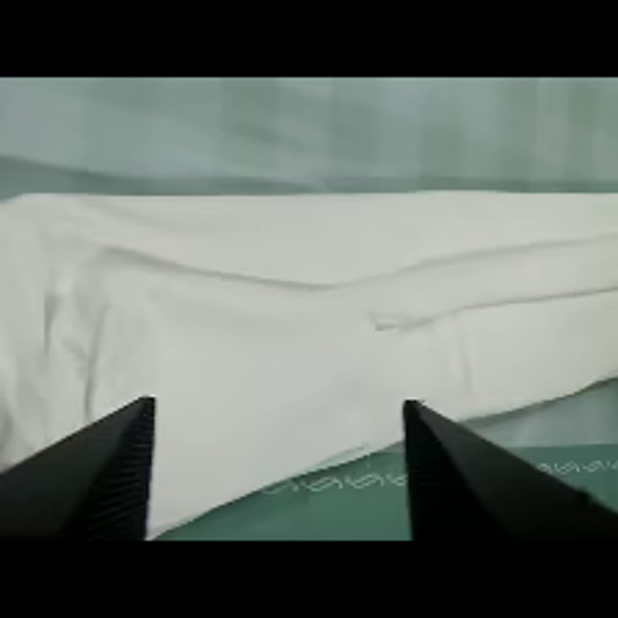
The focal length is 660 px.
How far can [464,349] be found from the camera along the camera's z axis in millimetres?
487

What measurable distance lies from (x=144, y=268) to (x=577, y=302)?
371mm

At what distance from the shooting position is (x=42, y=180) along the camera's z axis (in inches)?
13.39

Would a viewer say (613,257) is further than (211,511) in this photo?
Yes

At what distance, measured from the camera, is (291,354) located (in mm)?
413

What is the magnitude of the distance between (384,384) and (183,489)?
0.505 feet

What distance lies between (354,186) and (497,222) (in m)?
0.135

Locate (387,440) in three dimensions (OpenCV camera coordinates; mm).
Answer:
(67, 82, 450)

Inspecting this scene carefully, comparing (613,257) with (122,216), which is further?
(613,257)

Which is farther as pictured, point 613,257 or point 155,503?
point 613,257

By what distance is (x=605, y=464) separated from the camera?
1.864ft

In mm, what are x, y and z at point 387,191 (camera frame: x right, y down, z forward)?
(68, -87, 453)

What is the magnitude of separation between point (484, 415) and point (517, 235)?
14.2cm

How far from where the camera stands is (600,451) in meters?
0.565

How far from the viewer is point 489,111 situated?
0.502 metres

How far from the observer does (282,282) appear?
410mm

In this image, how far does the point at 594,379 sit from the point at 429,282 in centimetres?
20.0

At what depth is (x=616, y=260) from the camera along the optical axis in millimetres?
578

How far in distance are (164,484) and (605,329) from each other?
0.405m

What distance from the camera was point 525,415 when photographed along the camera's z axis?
52.1 cm

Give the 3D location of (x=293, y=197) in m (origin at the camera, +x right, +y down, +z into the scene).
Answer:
(0.004, -0.077, 0.415)
